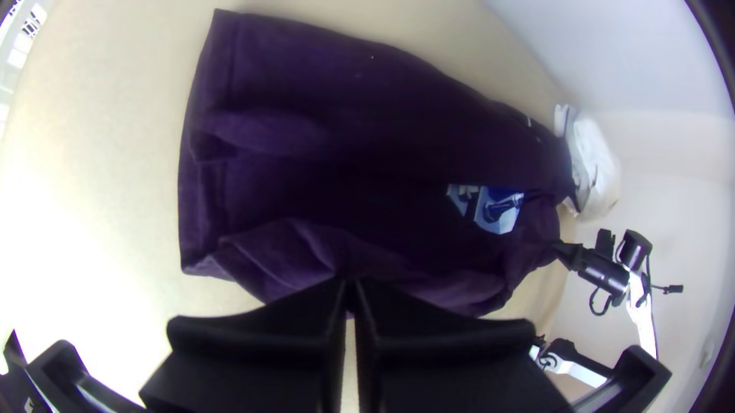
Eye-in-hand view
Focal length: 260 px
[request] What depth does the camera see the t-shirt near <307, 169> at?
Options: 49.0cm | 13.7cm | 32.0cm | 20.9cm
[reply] 20.9cm
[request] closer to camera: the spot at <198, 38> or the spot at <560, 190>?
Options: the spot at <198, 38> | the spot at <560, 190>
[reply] the spot at <198, 38>
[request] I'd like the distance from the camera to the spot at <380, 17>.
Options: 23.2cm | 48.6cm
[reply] 23.2cm
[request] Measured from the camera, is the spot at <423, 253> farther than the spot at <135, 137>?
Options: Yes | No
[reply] Yes
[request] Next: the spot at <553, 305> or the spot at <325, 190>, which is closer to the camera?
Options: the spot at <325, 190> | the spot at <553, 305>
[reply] the spot at <325, 190>
